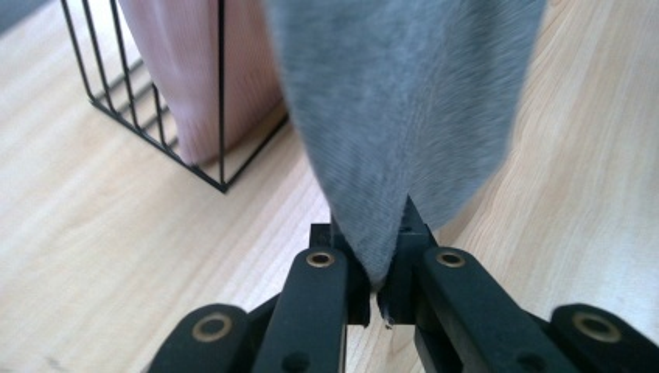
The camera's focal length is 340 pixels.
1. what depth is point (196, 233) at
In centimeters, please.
23.5
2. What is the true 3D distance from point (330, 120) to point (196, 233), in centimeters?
19.5
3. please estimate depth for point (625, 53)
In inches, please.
11.2
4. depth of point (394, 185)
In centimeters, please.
7.9
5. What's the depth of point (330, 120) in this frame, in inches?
2.7
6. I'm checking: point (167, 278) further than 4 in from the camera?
Yep
